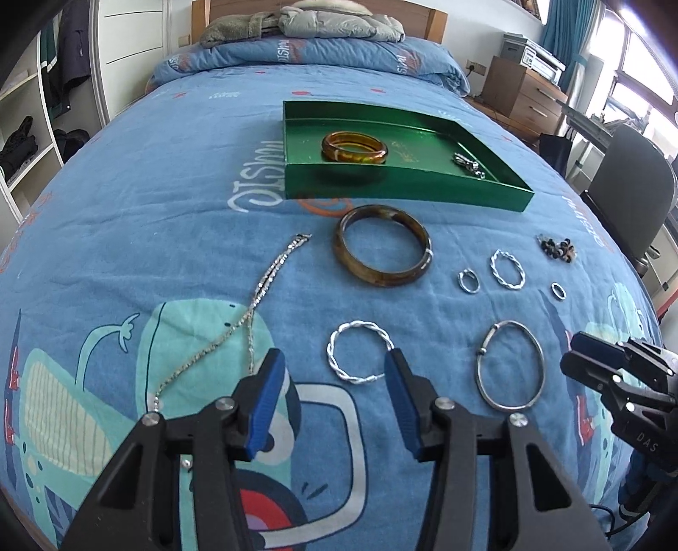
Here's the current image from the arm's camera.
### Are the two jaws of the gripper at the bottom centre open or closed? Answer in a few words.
Open, with a gap between them

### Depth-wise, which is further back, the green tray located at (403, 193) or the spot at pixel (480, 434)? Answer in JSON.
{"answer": "green tray located at (403, 193)"}

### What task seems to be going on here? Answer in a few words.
Sorting jewellery into a tray

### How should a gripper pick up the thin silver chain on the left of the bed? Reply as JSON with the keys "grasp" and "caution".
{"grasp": "pinch the strands together gently near one end and lift slowly", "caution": "avoid tugging or snagging the fabric, as the chain is thin and could tangle"}

